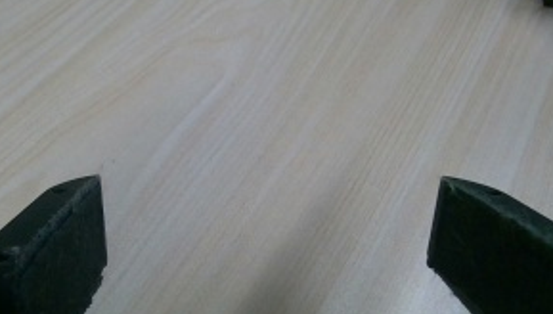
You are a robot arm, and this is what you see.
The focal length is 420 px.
| the spot at [92, 108] depth value | 16.3cm |
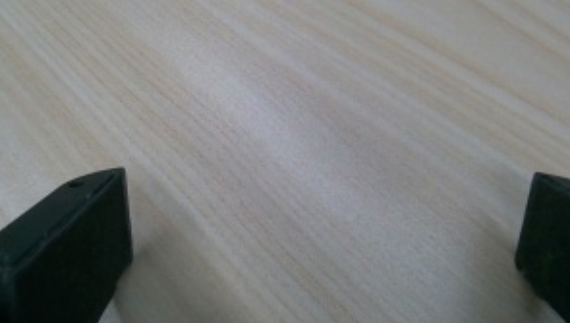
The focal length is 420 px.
| the spot at [82, 233] depth value | 6.7cm |
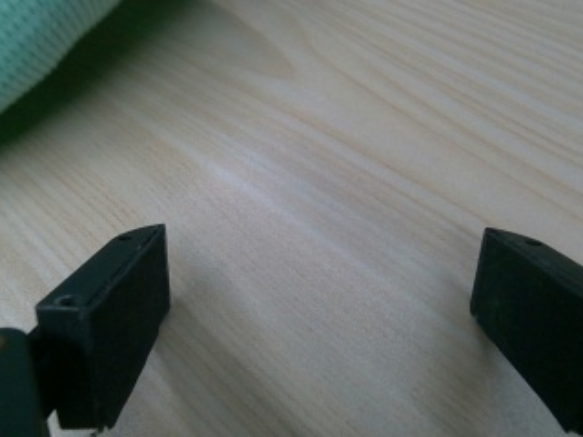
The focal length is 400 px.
| the spot at [357, 28] depth value | 15.7cm |
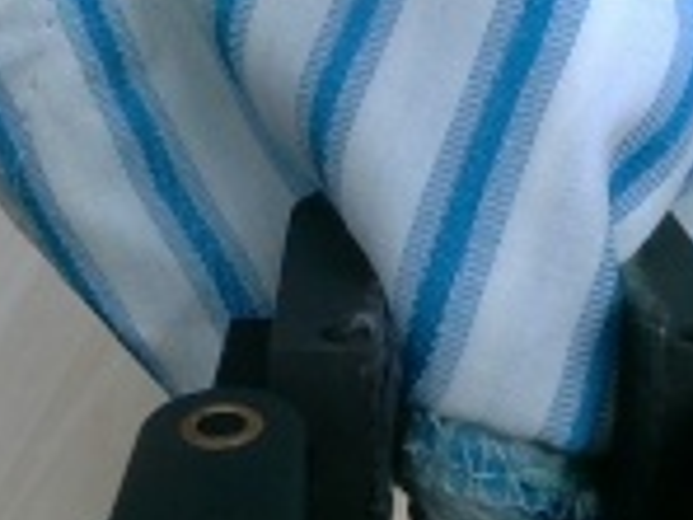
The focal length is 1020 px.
| the spot at [465, 316] depth value | 8.3cm |
